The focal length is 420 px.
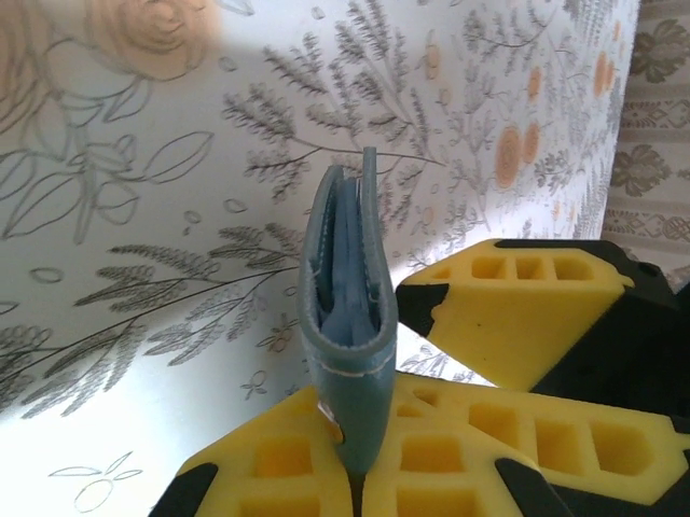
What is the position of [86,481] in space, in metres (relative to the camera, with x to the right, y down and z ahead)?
(-0.064, 0.055, 0.102)

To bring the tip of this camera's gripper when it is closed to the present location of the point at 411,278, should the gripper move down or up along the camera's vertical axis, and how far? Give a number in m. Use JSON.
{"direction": "up", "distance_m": 0.029}

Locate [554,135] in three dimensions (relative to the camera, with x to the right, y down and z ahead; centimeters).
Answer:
(15.9, -9.6, 32.2)

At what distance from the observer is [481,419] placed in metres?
0.092

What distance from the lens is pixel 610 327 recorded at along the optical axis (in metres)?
0.116

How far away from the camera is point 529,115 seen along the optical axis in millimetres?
277

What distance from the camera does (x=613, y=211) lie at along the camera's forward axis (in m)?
0.571

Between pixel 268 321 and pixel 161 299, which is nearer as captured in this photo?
pixel 161 299

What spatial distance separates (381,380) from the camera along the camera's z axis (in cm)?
5.5

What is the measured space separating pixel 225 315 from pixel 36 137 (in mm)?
64

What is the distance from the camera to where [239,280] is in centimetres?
12.5

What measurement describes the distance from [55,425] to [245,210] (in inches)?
2.72

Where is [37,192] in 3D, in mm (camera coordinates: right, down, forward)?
(-62, -13, 83)

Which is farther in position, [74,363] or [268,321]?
[268,321]

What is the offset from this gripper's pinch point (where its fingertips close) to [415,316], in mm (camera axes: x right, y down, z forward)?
(19, -17, 37)

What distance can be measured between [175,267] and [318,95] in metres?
0.070

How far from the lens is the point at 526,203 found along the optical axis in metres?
0.306

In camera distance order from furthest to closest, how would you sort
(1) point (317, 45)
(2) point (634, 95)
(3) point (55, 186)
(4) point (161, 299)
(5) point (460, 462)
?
1. (2) point (634, 95)
2. (1) point (317, 45)
3. (4) point (161, 299)
4. (3) point (55, 186)
5. (5) point (460, 462)

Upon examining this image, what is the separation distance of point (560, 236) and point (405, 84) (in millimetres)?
290

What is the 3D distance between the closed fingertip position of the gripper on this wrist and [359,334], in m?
0.034

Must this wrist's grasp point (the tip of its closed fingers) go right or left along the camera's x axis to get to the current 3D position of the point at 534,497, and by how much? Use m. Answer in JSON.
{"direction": "right", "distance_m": 0.022}

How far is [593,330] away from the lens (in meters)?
0.118

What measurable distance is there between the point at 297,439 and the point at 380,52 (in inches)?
5.32

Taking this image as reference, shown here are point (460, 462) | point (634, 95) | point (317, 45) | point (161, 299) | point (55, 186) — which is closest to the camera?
point (460, 462)

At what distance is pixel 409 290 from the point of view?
0.125 m

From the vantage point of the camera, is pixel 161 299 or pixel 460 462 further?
pixel 161 299

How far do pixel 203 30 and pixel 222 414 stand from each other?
108mm
